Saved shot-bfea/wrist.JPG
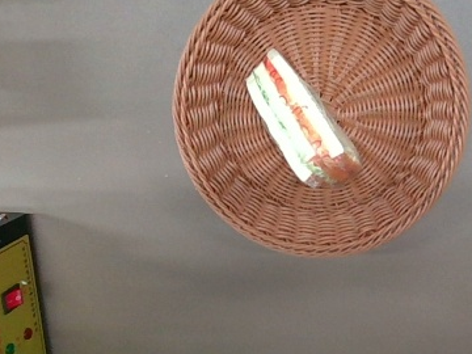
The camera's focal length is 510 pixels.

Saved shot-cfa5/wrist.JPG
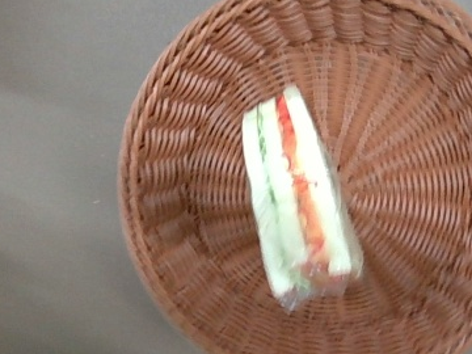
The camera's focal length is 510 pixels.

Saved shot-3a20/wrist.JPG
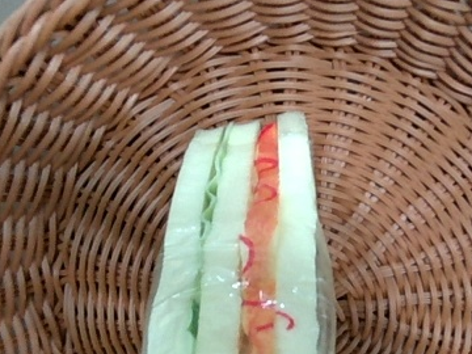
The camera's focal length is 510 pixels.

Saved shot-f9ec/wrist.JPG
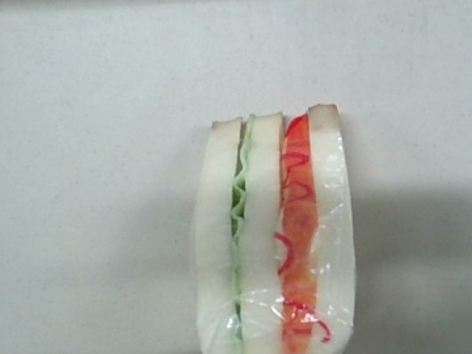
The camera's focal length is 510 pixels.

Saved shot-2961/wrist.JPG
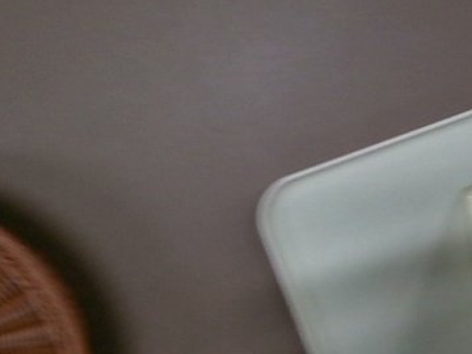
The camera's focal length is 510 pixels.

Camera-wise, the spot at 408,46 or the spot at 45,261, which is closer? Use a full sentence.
Of the spot at 408,46 and the spot at 45,261, the camera is closer to the spot at 408,46.
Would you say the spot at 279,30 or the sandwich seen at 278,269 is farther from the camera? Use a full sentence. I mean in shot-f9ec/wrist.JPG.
Comparing how far the spot at 279,30 and the sandwich seen at 278,269 are from the camera, the farther is the spot at 279,30.
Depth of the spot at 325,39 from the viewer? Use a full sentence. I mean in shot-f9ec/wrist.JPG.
The camera is separated from the spot at 325,39 by 19.7 cm.
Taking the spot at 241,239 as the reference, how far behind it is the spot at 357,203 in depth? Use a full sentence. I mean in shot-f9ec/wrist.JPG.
Seen from the camera, the spot at 357,203 lies further off than the spot at 241,239 by about 5.3 cm.
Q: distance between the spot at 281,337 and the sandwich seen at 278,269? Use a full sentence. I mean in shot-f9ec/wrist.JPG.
Measured point to point, the spot at 281,337 and the sandwich seen at 278,269 are 2.0 cm apart.
